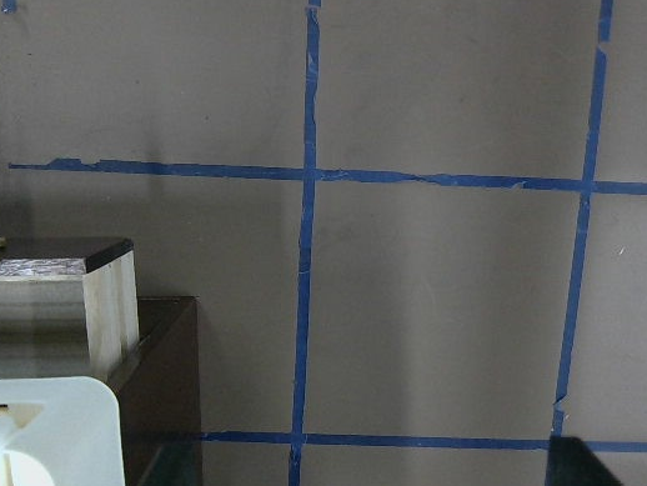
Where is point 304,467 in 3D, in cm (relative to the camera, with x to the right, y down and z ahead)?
(-1.8, 20.7, 53.4)

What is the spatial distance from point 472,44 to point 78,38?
32.0 centimetres

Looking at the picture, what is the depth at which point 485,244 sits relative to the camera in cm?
50.4

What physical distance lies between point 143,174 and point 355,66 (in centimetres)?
19.7

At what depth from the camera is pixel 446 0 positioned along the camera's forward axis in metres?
0.469

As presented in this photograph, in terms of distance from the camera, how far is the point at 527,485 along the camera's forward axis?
543 millimetres

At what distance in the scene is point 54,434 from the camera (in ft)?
0.801

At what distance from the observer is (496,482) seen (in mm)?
541

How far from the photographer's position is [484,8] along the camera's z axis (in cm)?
47.1

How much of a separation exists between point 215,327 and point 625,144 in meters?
0.385

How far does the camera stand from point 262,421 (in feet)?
1.723

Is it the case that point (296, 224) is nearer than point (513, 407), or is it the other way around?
point (296, 224)

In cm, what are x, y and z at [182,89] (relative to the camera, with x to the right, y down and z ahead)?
(-11.5, -12.6, 47.6)

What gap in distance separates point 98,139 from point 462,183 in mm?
307

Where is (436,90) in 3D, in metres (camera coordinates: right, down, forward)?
(0.093, -0.126, 0.481)

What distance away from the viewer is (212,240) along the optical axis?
49.7 centimetres

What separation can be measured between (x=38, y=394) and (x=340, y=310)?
0.279 metres

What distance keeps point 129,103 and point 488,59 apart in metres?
0.297

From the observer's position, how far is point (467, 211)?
1.635 ft

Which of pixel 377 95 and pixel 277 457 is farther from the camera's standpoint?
pixel 277 457

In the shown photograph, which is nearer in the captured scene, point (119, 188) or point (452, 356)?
point (119, 188)
